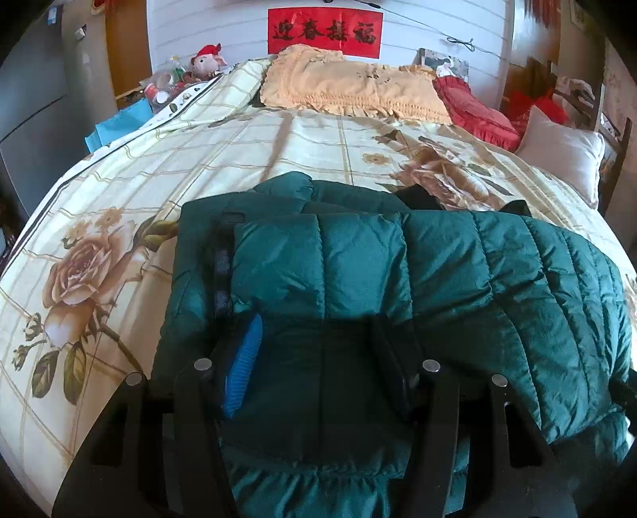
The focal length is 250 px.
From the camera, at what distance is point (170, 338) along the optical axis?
0.358ft

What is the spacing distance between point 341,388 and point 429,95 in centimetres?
93.0

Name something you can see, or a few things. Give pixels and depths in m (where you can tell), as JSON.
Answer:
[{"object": "dark green quilted puffer jacket", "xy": [398, 271], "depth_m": 0.121}, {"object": "white pillow", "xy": [557, 155]}, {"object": "orange frilled pillow", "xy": [350, 88], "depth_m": 0.650}, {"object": "red cushion", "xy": [474, 108], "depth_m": 0.622}, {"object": "floral bedspread", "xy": [199, 167], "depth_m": 0.316}]

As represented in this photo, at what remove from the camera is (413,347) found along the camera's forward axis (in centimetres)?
8.7

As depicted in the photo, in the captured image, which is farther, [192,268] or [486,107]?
[486,107]

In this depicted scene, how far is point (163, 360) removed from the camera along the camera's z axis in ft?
0.329

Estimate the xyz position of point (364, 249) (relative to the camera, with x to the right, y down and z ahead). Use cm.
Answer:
(2.4, -0.6, 12.1)

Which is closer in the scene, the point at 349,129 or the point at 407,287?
the point at 407,287

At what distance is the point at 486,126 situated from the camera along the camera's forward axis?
0.597 meters

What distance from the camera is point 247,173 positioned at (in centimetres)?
29.7

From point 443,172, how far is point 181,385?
1.248 feet

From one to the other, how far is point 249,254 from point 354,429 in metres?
0.095

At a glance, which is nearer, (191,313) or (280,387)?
(280,387)

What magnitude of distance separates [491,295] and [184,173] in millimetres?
382

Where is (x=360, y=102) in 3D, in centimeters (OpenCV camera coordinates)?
(14.4, -50.6, 66.1)

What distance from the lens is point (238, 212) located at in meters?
0.153

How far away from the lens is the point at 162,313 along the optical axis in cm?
16.3

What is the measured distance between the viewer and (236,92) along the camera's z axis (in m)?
0.636
